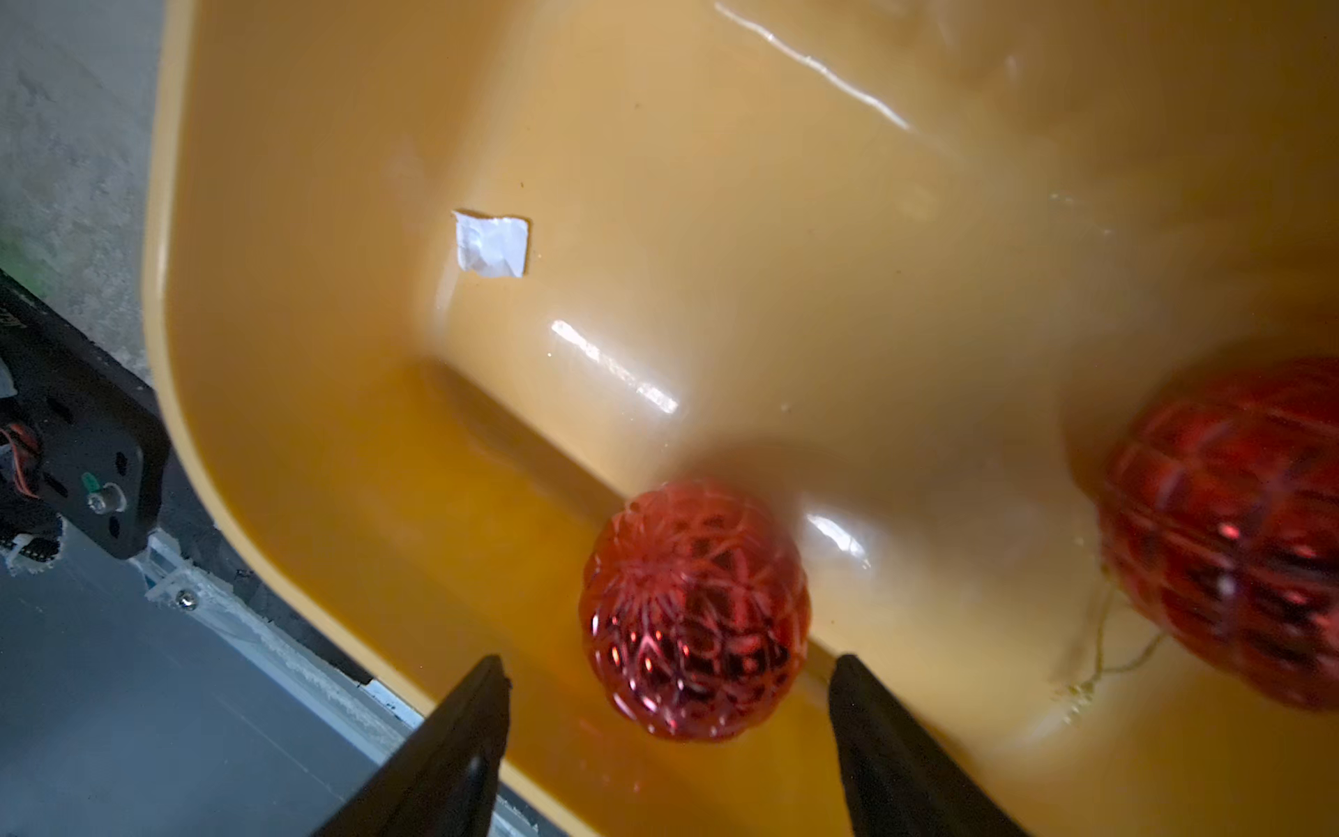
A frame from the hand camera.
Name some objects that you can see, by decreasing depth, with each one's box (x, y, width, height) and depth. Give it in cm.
1. yellow plastic bin: [144, 0, 1195, 835]; 14.0 cm
2. white paper scrap: [454, 211, 75, 67]; 13.5 cm
3. red ornament ball: [580, 481, 230, 260]; 9.9 cm

